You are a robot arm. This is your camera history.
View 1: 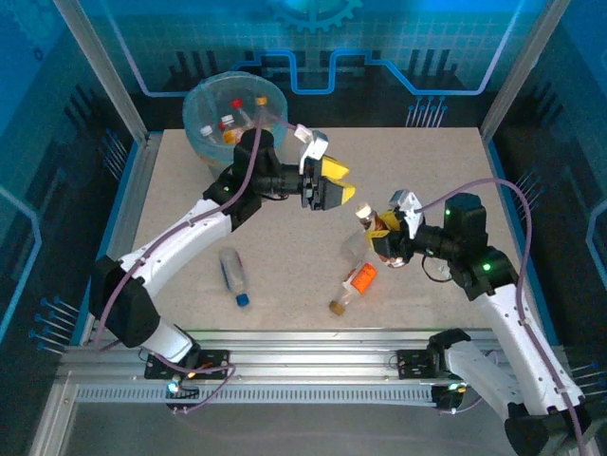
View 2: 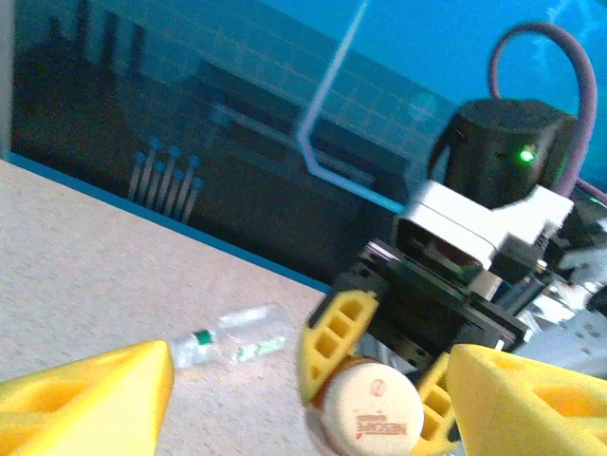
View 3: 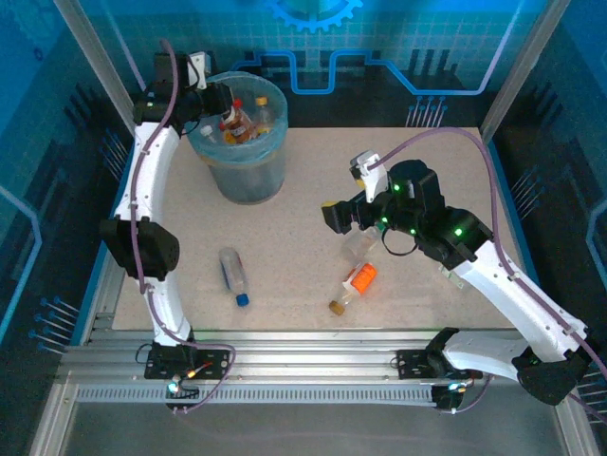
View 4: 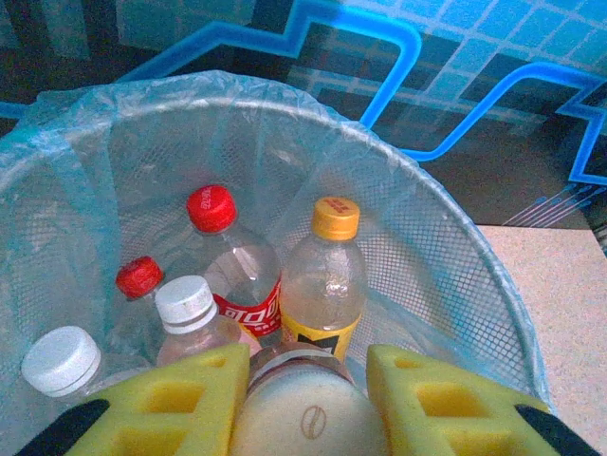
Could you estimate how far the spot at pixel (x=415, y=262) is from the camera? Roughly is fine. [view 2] It's about 216 millimeters away.
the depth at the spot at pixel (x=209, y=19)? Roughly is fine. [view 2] It's 540 millimeters away.
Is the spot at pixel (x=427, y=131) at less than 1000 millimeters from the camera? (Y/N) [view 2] Y
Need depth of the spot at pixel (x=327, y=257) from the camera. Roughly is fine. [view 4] Estimated at 247 millimeters.
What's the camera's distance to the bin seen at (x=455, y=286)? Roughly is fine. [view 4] 219 millimeters from the camera.
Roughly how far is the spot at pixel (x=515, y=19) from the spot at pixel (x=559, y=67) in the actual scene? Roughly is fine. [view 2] The distance is about 100 millimeters.
